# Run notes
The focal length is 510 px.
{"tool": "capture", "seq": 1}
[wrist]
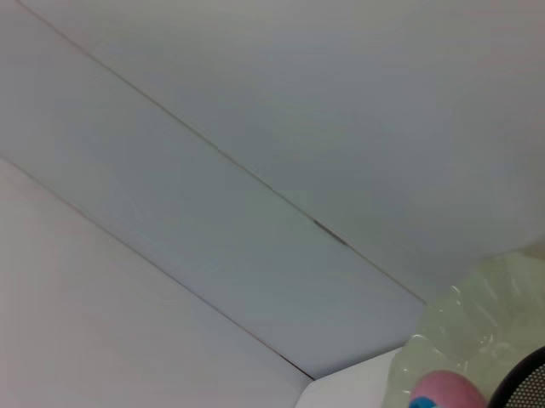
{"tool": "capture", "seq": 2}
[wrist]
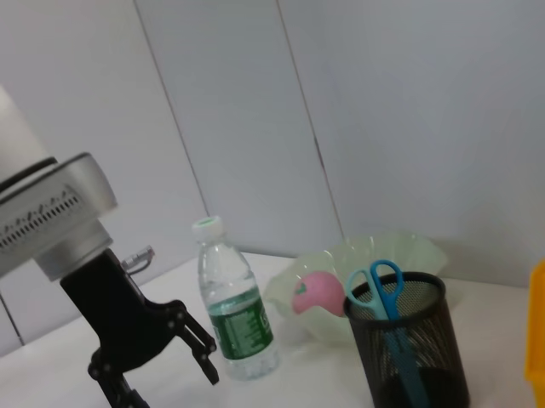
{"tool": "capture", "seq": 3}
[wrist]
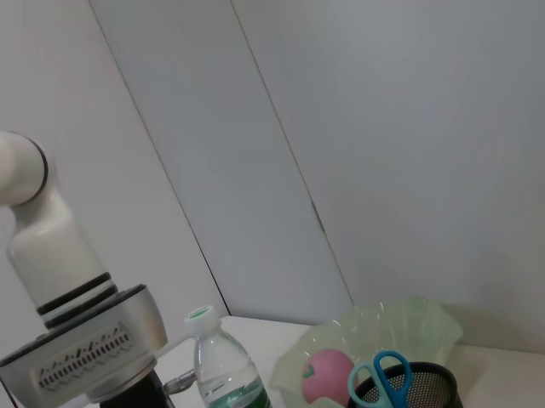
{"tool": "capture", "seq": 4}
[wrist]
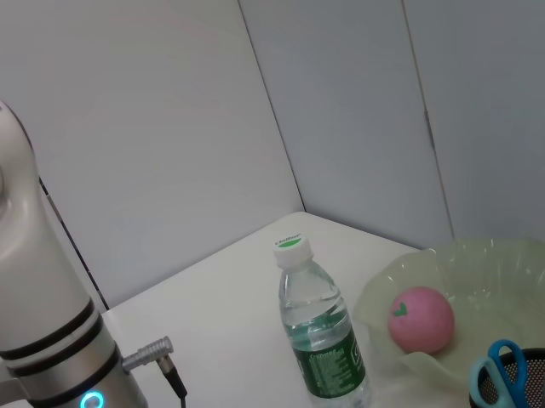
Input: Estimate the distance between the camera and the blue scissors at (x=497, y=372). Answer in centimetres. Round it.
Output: 33 centimeters
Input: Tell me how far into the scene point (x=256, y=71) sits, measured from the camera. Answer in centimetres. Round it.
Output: 90 centimeters
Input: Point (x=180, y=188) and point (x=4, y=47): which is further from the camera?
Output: point (x=180, y=188)
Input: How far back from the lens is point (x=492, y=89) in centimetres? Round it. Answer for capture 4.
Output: 50 centimeters
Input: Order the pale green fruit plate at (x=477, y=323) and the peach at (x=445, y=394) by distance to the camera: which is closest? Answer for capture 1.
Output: the peach
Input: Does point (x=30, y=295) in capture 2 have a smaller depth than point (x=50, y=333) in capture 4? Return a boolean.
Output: false
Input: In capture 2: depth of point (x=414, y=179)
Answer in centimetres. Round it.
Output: 63 centimeters
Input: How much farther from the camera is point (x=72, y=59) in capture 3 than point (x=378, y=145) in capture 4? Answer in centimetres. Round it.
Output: 22 centimeters
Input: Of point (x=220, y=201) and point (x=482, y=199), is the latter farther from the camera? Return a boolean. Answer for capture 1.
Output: false
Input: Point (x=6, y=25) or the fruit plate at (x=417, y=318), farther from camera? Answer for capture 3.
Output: point (x=6, y=25)
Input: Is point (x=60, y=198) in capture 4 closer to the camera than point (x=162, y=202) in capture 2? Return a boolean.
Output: true
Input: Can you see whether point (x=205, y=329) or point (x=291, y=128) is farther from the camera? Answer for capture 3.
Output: point (x=291, y=128)
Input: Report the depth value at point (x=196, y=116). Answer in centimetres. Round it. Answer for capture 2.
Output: 96 centimeters
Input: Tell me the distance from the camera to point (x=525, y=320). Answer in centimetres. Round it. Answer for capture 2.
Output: 52 centimeters
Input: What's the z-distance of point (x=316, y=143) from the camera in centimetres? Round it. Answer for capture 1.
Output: 49 centimeters
